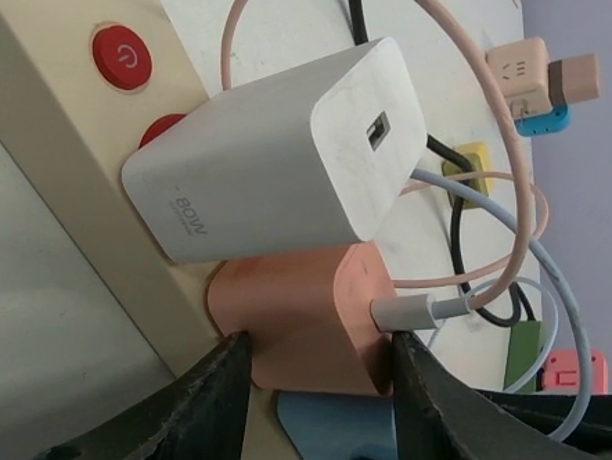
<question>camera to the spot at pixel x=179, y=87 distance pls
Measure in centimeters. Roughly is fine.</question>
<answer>The camera is 15cm from the spot at pixel x=179, y=87.</answer>
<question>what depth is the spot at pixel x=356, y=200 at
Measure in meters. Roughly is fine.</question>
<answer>The camera is 0.11m from the spot at pixel x=356, y=200.</answer>
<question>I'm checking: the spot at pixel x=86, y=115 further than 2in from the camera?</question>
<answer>yep</answer>
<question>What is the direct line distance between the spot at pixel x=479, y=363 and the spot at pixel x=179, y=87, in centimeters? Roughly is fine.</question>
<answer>My estimate is 38cm.</answer>
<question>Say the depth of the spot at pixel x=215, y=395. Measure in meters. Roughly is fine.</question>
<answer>The depth is 0.10m.</answer>
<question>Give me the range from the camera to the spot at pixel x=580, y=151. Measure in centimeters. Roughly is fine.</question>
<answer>I'd say 72cm.</answer>
